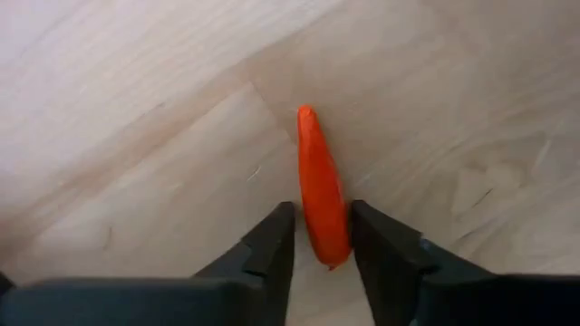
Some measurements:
point x=52, y=102 observed depth = 9.0 cm
sensor-to-point x=475, y=184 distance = 10.5 cm
depth of point x=551, y=90 = 9.6 cm
straight-line distance point x=147, y=74 to point x=551, y=90 = 13.0 cm
depth at point x=381, y=132 = 9.8 cm
point x=464, y=243 observed depth = 11.1 cm
point x=323, y=29 z-depth = 8.8 cm
point x=147, y=74 distance to camera = 8.9 cm
